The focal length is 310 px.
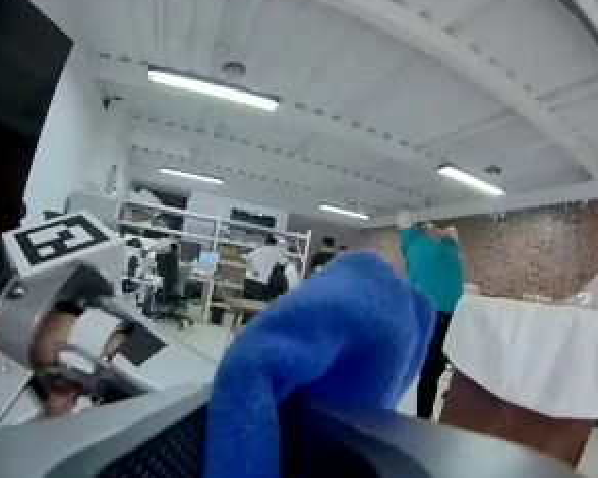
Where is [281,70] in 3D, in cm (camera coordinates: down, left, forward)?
(-164.4, 13.2, 277.1)

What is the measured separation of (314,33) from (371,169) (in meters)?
2.936

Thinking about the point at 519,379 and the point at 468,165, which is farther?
the point at 468,165

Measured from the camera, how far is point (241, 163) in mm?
4581

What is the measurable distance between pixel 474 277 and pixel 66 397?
5534 millimetres

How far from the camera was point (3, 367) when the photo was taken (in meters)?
0.098

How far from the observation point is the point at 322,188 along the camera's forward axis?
16.405ft

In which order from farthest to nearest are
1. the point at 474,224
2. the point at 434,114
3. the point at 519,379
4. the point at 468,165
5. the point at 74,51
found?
the point at 474,224
the point at 468,165
the point at 434,114
the point at 74,51
the point at 519,379

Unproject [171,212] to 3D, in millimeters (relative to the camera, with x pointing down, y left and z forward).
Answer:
(-404, 1905, 4344)

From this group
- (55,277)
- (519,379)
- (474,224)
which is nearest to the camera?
(55,277)

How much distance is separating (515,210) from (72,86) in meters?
5.951

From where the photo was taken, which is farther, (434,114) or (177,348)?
(434,114)

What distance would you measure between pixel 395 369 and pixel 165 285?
4190mm

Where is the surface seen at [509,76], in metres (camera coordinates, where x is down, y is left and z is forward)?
(-1.386, -1.872, 2.293)

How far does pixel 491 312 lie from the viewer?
72.1cm

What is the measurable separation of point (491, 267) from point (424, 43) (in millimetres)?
3794

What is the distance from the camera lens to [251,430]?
0.076 m

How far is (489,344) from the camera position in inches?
27.56

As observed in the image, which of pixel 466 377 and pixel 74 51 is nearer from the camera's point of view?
pixel 466 377

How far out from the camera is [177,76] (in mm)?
2239

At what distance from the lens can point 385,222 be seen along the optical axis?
5.524 m

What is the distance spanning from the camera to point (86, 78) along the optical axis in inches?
99.81

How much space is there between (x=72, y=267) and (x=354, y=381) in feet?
0.485
